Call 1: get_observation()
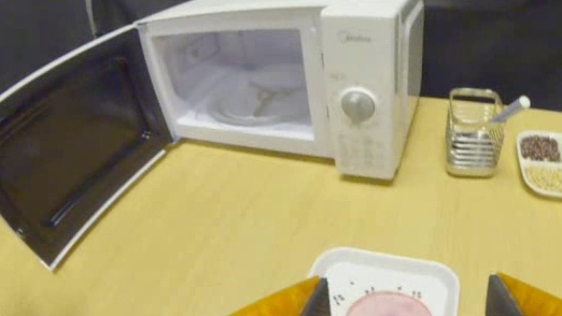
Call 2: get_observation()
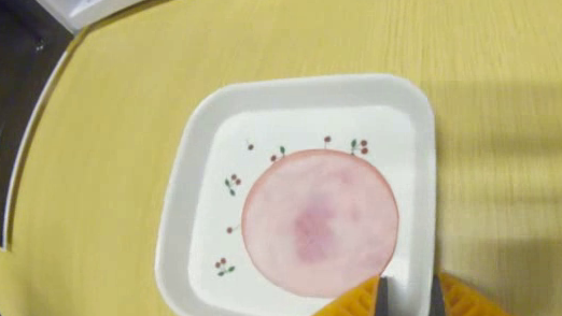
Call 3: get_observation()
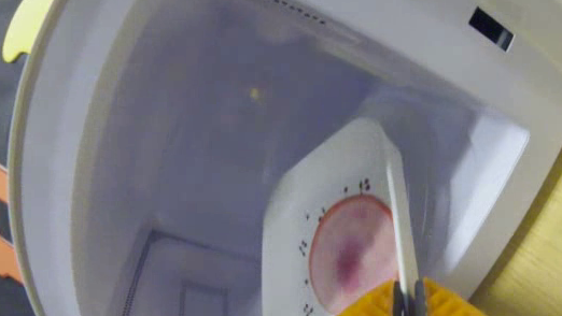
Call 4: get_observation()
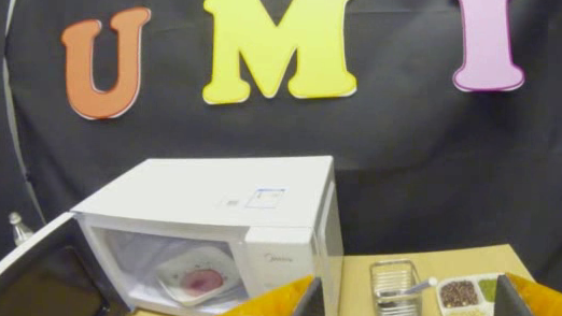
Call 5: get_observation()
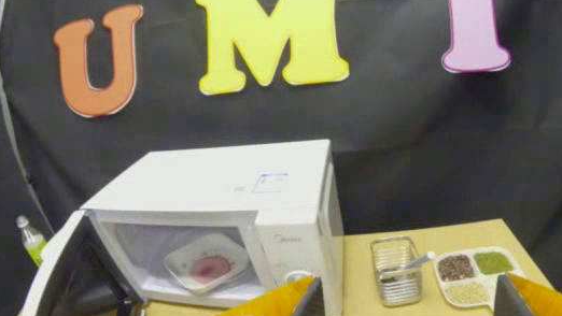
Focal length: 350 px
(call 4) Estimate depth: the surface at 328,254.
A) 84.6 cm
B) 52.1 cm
B
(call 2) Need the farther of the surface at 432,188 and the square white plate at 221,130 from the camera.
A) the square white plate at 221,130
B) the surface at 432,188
A
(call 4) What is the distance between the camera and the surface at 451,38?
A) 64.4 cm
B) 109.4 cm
A
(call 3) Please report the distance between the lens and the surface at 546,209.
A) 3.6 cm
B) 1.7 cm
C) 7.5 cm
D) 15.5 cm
D
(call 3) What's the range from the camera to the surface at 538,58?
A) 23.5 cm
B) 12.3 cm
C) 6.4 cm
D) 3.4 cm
B
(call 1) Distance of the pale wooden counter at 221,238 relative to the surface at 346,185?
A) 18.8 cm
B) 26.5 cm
A
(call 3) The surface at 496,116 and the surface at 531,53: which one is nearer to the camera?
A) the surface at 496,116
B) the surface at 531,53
B
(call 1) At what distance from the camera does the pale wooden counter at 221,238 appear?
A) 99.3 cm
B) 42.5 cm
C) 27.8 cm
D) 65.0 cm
B
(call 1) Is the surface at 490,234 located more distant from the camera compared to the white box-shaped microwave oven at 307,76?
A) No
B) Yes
A
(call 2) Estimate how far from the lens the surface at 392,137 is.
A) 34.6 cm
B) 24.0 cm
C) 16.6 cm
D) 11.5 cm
C
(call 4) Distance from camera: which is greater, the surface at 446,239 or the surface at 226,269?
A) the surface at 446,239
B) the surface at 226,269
A
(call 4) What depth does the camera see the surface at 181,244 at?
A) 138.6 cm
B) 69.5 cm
B
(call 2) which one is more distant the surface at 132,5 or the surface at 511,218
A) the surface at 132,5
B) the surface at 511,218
A
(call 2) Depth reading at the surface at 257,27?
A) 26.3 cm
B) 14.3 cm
A
